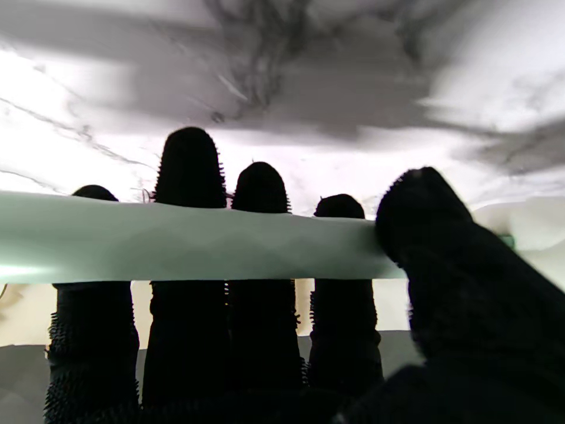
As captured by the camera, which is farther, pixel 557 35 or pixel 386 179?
pixel 386 179

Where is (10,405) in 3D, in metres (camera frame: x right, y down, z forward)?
(-0.407, 0.290, 0.437)

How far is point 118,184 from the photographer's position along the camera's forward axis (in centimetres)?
17.1

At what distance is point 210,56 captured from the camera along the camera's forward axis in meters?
0.08

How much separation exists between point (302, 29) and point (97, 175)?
0.427 feet

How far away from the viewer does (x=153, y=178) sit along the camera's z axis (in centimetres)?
16.7

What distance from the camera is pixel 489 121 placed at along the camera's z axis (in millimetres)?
132

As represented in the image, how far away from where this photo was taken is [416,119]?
0.13m

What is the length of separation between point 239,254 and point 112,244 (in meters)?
0.03

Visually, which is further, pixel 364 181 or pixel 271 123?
pixel 364 181

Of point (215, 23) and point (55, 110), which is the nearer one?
point (215, 23)

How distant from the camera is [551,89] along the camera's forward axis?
0.11 meters

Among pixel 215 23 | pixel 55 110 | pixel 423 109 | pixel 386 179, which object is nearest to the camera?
pixel 215 23

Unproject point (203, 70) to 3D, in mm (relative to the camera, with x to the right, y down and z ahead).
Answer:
(-22, -39, 87)

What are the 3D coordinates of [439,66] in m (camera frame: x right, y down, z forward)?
(0.045, -0.041, 0.096)

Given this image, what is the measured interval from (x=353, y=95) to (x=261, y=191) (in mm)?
45

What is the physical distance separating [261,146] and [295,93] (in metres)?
0.04

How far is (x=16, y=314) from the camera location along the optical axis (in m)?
0.46

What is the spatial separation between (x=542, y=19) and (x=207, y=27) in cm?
7.9

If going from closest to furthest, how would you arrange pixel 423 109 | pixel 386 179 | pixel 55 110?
pixel 55 110
pixel 423 109
pixel 386 179

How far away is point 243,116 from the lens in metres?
0.11

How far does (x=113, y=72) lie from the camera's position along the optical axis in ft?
0.28

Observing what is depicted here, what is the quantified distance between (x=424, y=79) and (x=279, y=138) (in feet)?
0.18
